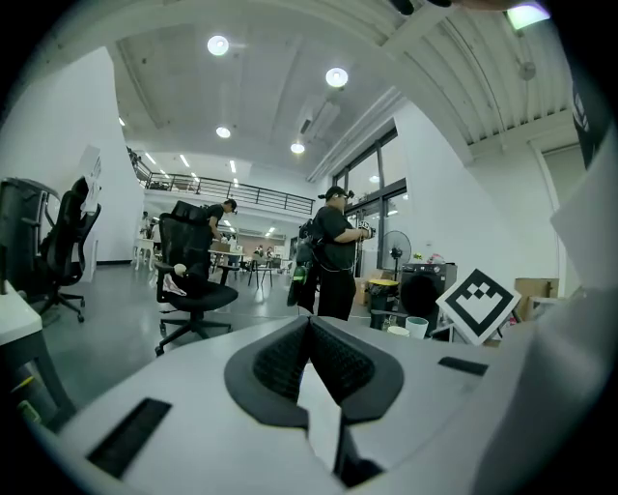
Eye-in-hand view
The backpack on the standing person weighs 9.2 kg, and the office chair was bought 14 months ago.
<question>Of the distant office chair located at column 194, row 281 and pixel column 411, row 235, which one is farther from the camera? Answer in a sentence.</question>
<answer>Pixel column 411, row 235, it's more distant.</answer>
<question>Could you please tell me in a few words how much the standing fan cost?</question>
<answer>The photo can't tell me that.</answer>
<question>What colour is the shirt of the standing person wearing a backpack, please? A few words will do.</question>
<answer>It's black.</answer>
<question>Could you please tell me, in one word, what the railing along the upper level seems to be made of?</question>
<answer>Metal</answer>
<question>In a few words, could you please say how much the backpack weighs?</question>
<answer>It weighs 9.2 kg.</answer>
